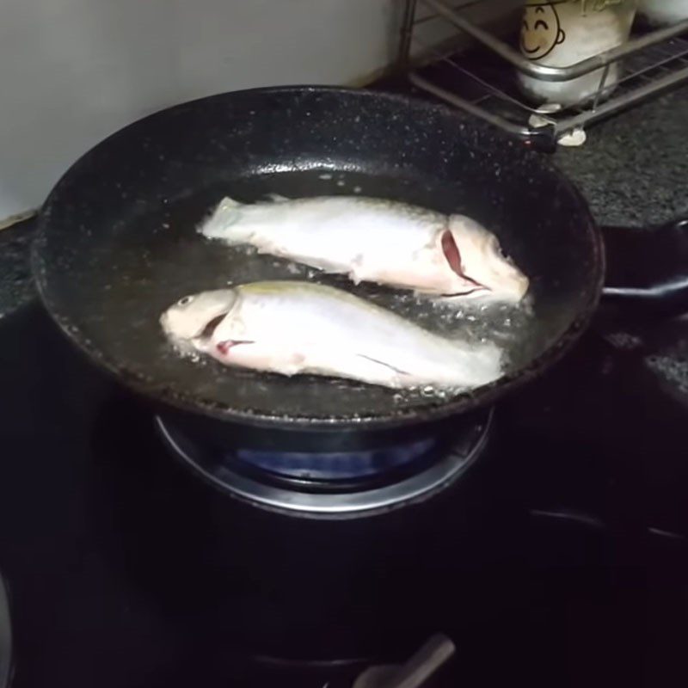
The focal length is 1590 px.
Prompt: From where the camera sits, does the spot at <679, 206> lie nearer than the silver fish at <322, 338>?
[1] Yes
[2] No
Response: 2

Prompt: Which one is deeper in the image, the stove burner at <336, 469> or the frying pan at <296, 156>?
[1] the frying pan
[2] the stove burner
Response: 1

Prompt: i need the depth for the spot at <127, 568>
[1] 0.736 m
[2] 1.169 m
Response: 1

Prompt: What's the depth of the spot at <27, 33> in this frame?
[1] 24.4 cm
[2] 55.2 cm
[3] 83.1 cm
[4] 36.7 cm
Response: 3

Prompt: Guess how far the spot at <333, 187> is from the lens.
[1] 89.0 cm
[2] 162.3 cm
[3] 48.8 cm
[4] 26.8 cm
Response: 1

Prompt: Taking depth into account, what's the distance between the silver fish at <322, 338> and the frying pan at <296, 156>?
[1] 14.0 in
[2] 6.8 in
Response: 2

